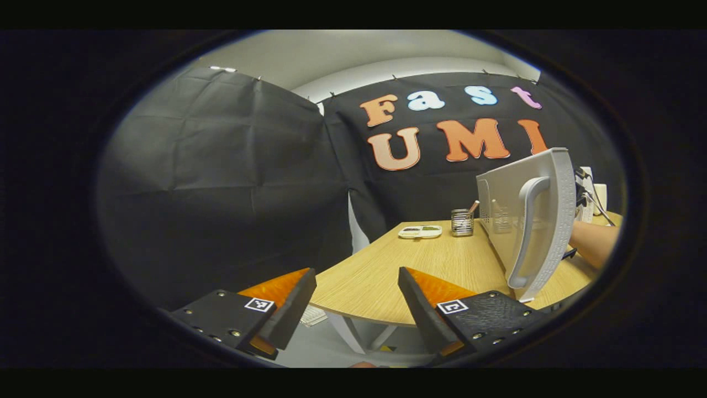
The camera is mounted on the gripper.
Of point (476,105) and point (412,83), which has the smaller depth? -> Point (476,105).
